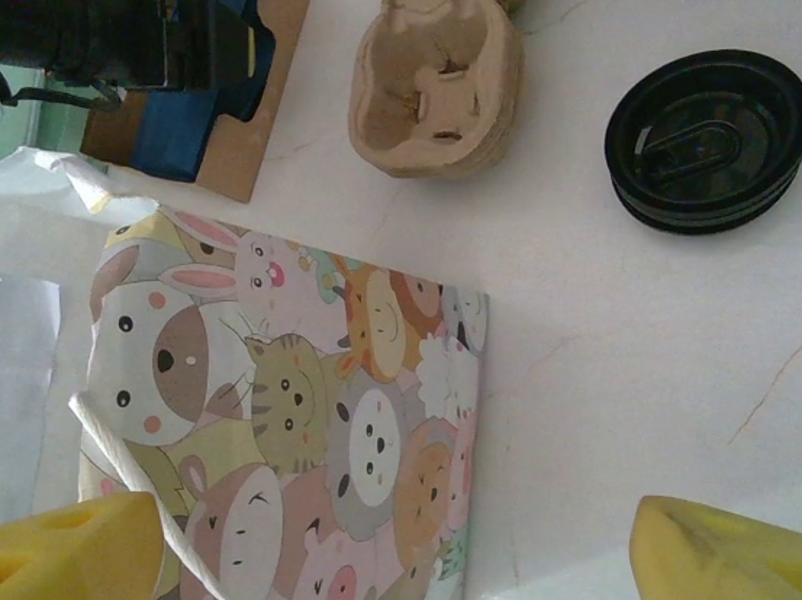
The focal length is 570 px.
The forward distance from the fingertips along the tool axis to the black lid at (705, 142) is 0.234 m.
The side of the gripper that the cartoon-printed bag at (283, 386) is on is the left.
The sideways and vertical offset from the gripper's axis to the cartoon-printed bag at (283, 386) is 0.041 m to the left and 0.044 m down.
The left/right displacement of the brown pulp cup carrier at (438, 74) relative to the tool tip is 0.028 m to the right.
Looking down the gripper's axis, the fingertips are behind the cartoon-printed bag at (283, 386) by 0.106 m.
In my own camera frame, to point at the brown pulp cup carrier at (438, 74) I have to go up.
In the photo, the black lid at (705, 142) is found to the right of the gripper.
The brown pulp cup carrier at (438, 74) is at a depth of 0.379 m.
